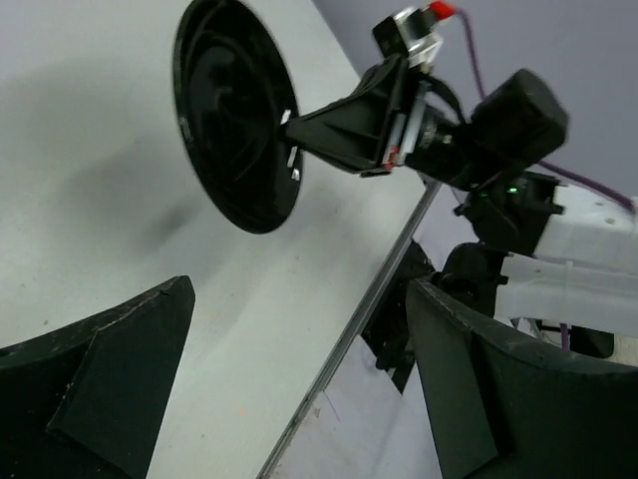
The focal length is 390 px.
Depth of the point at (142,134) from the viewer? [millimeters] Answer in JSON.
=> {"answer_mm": 360}
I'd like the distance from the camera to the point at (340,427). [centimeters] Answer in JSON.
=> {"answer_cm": 43.4}
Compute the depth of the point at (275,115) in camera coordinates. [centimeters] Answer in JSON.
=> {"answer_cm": 31.2}
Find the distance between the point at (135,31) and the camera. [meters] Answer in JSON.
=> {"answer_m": 0.379}
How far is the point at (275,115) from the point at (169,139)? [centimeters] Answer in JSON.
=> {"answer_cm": 12.7}
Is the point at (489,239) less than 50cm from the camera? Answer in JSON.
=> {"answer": true}
